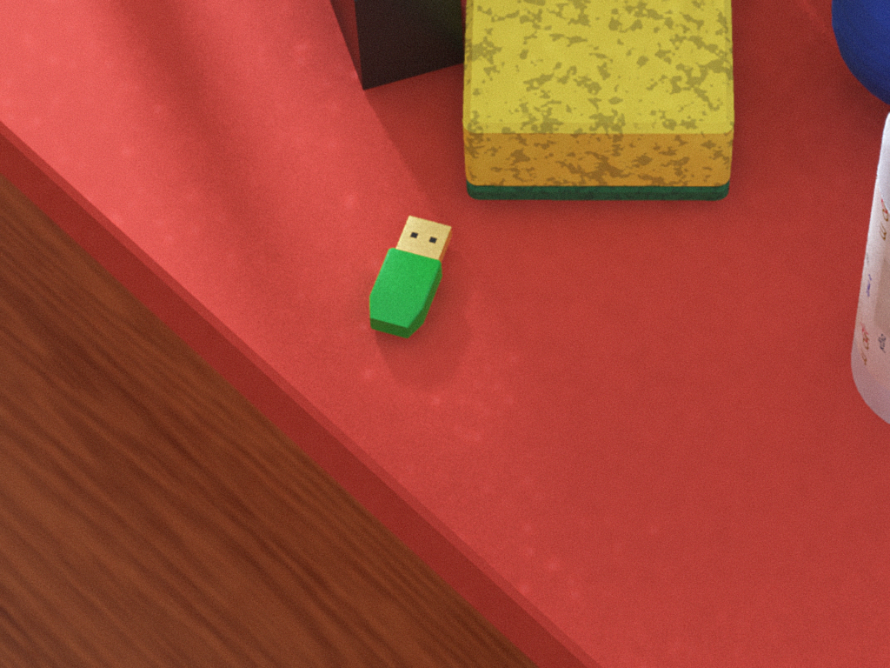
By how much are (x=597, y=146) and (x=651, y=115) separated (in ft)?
0.055

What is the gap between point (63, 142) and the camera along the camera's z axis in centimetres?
85.2

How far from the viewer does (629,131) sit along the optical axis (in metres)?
0.807

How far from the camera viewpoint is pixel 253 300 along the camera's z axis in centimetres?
82.3

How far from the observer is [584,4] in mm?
827

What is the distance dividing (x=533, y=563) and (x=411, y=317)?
0.076m

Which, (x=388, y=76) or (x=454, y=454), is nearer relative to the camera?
(x=454, y=454)

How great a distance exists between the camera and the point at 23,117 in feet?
2.811

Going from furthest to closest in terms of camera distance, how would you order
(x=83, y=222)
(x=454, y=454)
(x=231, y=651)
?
(x=231, y=651)
(x=83, y=222)
(x=454, y=454)

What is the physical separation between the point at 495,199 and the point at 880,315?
123mm

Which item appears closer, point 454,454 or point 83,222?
point 454,454

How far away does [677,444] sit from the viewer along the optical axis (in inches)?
31.31

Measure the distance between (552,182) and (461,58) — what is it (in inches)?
2.07

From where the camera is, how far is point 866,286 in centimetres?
76.5

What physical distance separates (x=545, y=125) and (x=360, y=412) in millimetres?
89

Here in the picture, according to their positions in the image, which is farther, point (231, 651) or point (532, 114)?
point (231, 651)

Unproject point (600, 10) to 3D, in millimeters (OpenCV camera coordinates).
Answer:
(41, -86, 826)

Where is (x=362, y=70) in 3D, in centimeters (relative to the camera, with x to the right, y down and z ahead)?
(-2.3, -7.2, 84.8)

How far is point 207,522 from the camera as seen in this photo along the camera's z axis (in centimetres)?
150.5

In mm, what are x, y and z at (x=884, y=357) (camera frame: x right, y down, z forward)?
(110, 6, 774)

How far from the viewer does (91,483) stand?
151.9 centimetres

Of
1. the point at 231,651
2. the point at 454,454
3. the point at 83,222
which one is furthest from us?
the point at 231,651

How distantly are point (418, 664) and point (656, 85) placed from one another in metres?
0.688
